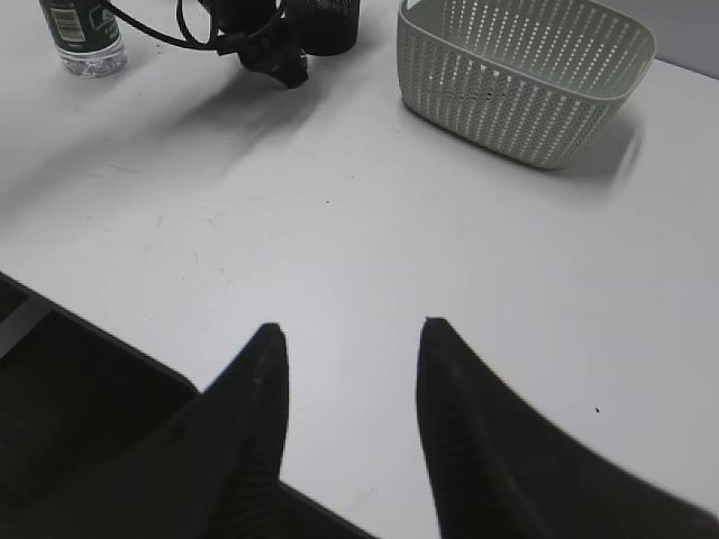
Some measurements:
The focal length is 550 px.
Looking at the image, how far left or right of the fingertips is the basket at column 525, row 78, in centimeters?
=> right 13.6
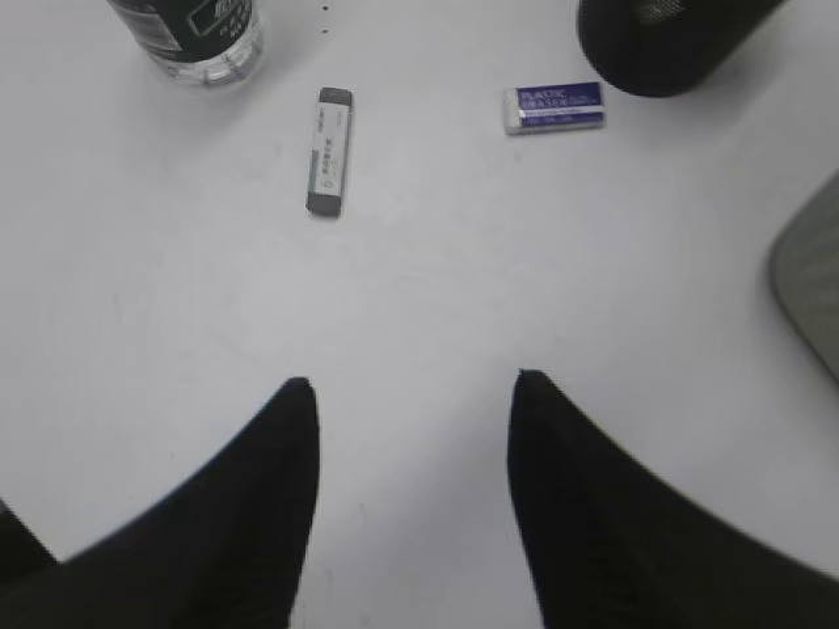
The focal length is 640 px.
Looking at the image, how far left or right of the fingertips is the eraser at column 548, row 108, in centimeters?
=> right 6.8
